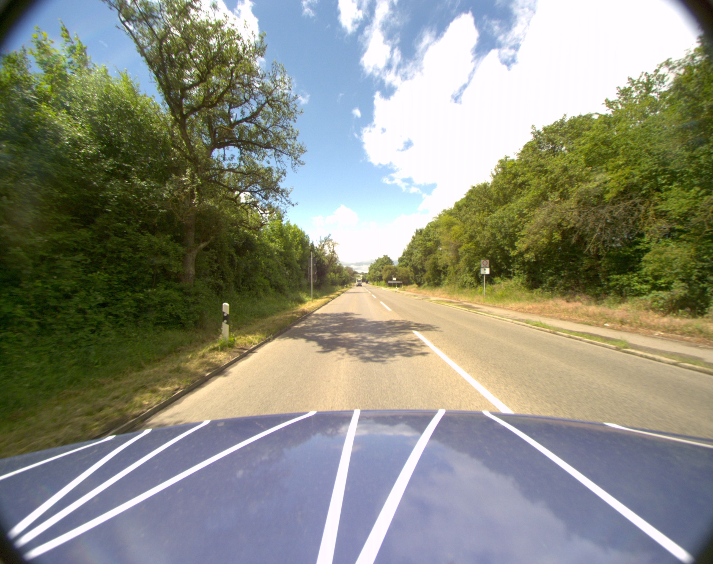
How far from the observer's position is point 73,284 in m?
5.94

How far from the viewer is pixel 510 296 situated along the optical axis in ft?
53.2

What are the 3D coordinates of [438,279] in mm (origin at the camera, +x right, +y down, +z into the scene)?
(10096, -697, 31298)

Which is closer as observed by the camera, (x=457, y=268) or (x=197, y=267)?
(x=197, y=267)

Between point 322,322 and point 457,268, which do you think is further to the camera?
point 457,268

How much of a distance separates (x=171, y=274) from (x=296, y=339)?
4.04 metres

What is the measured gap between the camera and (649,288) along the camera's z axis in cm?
889

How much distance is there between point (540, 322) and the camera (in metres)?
9.97

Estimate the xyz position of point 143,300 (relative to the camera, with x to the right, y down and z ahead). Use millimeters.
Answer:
(-6096, 455, 7109)

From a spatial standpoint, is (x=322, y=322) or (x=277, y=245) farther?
(x=277, y=245)

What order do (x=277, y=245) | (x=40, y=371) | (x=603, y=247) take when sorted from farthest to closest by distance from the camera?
(x=277, y=245)
(x=603, y=247)
(x=40, y=371)

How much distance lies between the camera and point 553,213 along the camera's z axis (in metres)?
10.7

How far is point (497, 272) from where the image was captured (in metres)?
20.1

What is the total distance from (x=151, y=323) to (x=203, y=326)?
1.80m

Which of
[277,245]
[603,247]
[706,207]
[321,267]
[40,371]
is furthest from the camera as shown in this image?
[321,267]

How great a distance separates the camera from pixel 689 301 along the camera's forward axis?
7406 millimetres

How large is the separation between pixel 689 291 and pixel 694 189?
3.03 meters

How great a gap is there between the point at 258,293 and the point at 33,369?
11744 mm

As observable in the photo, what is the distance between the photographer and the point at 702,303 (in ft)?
23.5

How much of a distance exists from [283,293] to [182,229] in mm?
11667

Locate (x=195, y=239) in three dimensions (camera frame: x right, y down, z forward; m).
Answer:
(-5.53, -1.53, 8.51)

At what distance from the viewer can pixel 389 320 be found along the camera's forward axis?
10.4 meters

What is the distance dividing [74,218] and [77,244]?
115cm
